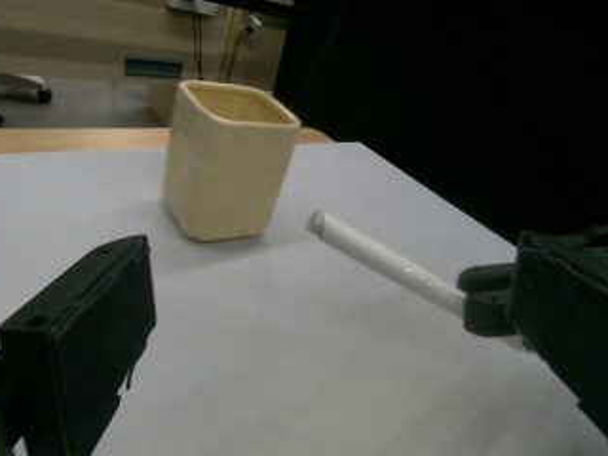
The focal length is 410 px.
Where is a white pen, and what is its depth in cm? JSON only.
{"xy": [379, 259], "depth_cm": 19.0}
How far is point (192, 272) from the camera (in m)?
0.308
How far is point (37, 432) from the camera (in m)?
0.062
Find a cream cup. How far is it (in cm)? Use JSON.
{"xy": [228, 156], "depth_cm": 29.2}
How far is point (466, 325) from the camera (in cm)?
20.5
